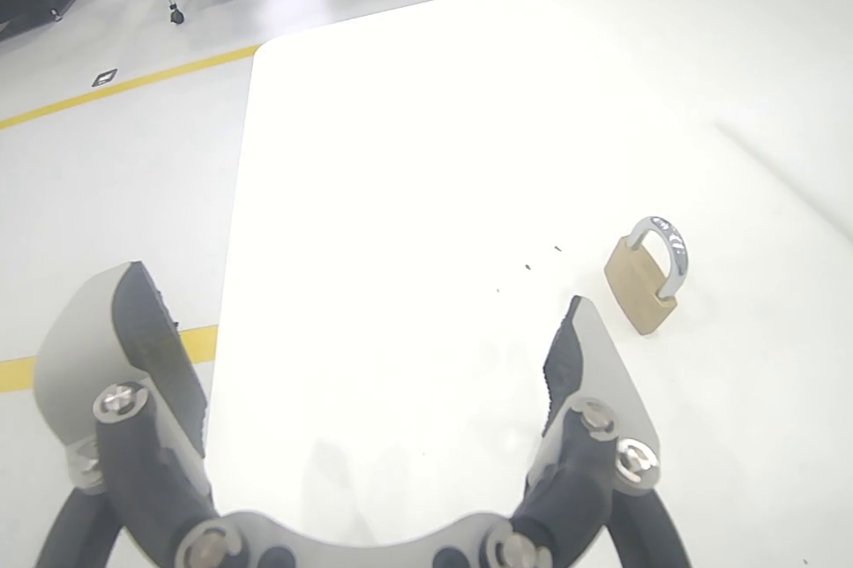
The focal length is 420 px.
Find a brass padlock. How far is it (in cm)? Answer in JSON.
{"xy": [642, 285], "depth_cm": 21.3}
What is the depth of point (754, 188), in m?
0.257
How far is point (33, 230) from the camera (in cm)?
159.4
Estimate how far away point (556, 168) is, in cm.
29.8
